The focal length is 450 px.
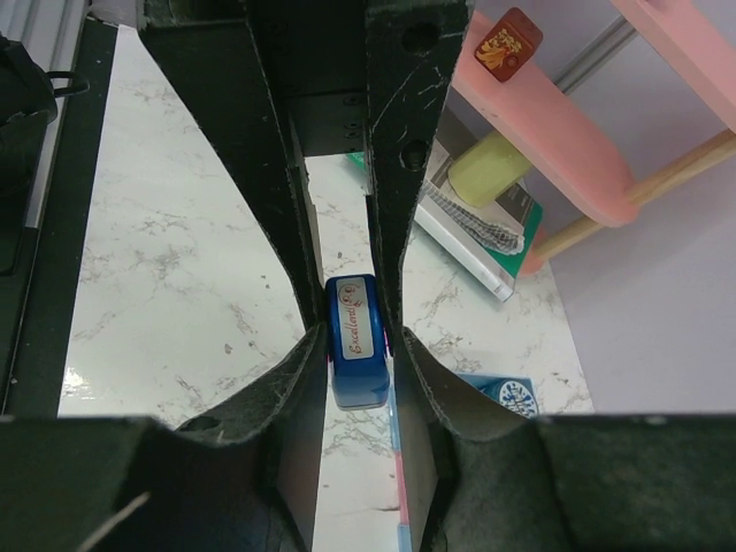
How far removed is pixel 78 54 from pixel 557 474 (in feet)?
2.153

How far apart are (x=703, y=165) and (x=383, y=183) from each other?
1.904 ft

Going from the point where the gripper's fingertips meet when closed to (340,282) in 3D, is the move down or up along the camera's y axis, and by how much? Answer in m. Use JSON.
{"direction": "up", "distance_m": 0.019}

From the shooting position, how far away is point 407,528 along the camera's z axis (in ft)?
1.532

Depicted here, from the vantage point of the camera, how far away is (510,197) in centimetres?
74.4

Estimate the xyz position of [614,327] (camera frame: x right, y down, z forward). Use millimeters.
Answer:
(382, 77, 685)

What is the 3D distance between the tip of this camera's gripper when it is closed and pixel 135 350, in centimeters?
34.5

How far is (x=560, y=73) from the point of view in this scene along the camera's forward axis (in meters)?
0.779

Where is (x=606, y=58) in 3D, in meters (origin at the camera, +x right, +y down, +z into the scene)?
(0.397, -0.361, 0.733)

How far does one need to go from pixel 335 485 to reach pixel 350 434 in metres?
0.054

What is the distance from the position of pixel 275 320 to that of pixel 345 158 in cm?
27.9

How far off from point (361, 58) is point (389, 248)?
5.4cm

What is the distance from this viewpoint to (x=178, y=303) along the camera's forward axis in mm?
454

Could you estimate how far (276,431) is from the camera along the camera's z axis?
0.228ft

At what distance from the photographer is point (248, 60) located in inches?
3.62

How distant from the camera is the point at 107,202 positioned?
0.460m

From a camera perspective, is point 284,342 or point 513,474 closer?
point 513,474

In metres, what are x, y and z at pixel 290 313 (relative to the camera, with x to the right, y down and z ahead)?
(-0.086, 0.041, 0.510)

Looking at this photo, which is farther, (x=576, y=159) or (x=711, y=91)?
(x=576, y=159)

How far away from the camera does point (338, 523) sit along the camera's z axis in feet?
1.444

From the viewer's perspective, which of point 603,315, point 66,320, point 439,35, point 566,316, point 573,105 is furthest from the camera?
point 566,316

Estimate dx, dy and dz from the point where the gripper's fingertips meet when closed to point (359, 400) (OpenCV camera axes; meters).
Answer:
(0.000, 0.024, 0.014)

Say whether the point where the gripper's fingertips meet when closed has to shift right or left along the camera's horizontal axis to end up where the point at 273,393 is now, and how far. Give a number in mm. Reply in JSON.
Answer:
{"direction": "left", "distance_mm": 17}

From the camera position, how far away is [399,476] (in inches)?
19.27

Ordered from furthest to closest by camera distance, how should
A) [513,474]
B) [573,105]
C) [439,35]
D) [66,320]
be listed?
[573,105] > [66,320] > [439,35] > [513,474]

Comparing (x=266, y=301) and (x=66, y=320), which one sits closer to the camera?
(x=66, y=320)

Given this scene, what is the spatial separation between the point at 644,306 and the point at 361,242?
16.69 inches
